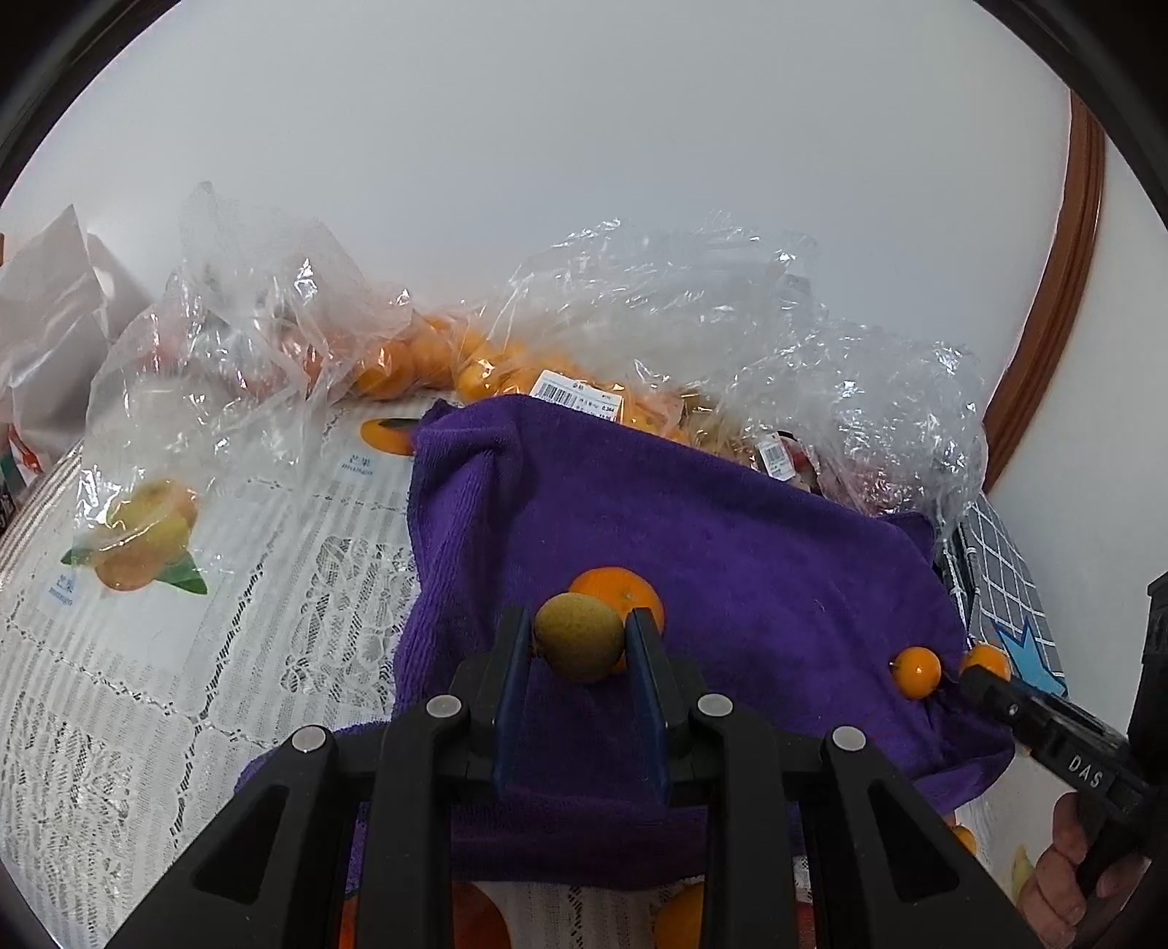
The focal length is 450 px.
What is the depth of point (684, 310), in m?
0.323
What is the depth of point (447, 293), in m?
0.321
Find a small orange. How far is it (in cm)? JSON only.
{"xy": [918, 667], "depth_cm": 19.1}
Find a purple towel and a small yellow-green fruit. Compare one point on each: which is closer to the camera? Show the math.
Purple towel: pixel (793, 598), depth ≈ 23.8 cm
Small yellow-green fruit: pixel (577, 631), depth ≈ 11.7 cm
Compare the depths: 11.7 < 23.8
Closer: small yellow-green fruit
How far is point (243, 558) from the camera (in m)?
0.147
